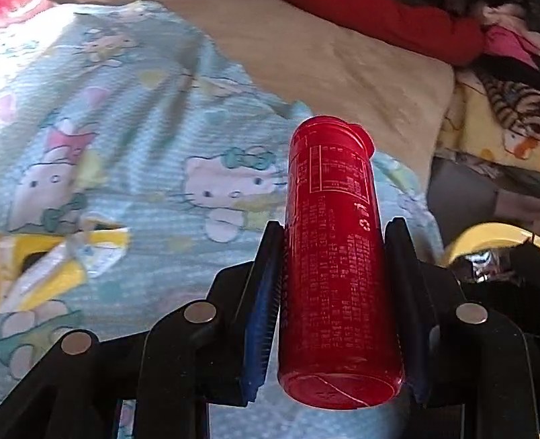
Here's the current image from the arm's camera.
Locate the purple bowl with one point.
I can't see the purple bowl here.
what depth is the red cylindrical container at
10.1 cm
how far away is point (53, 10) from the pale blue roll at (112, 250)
I don't see the pale blue roll anywhere in the frame.
